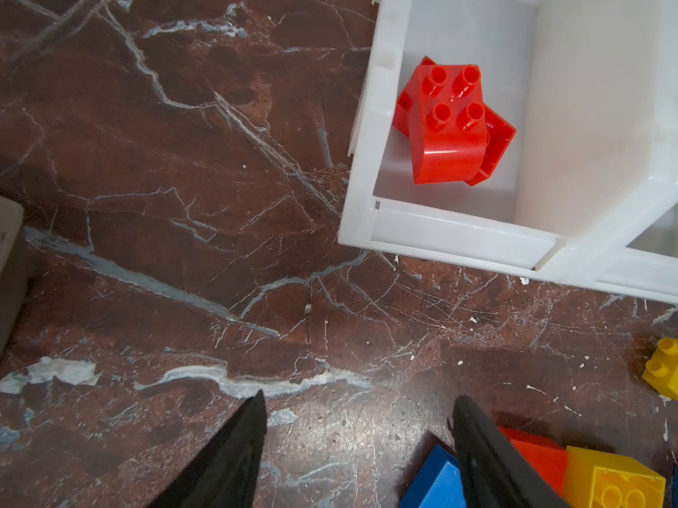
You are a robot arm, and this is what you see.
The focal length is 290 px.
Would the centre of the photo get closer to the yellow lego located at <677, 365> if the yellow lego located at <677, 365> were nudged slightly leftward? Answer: Yes
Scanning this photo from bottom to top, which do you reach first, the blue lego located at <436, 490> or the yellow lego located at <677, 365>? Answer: The blue lego
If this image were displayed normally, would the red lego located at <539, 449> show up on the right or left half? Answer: Right
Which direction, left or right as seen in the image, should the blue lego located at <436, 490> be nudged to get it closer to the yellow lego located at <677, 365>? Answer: Right
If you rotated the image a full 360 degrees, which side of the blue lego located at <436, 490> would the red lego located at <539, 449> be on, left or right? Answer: Right
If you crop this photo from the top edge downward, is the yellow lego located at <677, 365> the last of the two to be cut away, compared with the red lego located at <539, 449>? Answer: No
